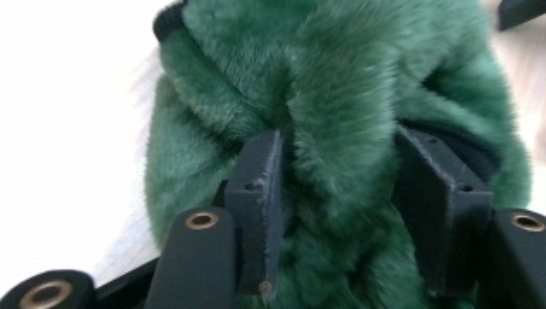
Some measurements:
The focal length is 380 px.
**Question:** Based on this photo, what's the distance between the surface at 337,285 and the cloth @ 348,69? Measure in cm. Reply in plain English.
**Answer:** The distance separating the surface at 337,285 and the cloth @ 348,69 is roughly 5.9 cm.

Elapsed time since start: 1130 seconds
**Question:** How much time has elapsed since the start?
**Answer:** 1130 seconds

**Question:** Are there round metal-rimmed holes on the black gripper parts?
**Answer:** Yes, there are.

**Question:** how far is the surface at 68,38 from the surface at 268,252 in real life
Measure in cm. Reply in plain English.
**Answer:** The surface at 268,252 and the surface at 68,38 sit about 14.4 cm from each other.

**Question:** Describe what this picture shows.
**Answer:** A fuzzy dark green item with some black parts lies on a pale surface, with a black gripper's jaws on either side of its raised middle.

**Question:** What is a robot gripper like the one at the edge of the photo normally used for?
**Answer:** It is used for grasping, holding and moving objects.

